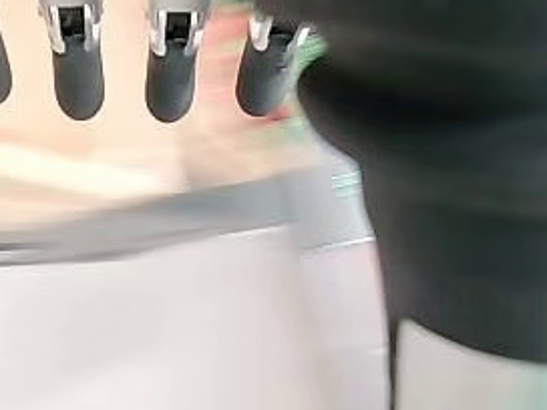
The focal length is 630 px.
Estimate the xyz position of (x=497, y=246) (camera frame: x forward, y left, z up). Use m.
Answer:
(0.082, -0.026, -0.005)

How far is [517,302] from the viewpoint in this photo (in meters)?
0.087

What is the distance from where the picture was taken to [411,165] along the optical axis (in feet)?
0.252

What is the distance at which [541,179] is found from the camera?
0.070 metres

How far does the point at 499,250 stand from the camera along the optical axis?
82 millimetres

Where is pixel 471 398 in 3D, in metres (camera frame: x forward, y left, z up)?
(0.105, -0.031, -0.031)

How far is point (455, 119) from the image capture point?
7.2 centimetres

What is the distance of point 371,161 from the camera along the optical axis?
8.1 cm

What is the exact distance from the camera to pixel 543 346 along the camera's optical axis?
9.0 centimetres

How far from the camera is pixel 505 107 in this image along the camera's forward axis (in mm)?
68

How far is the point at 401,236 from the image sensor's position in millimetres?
90

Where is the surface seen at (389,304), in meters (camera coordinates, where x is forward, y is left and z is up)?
(0.106, -0.018, -0.016)
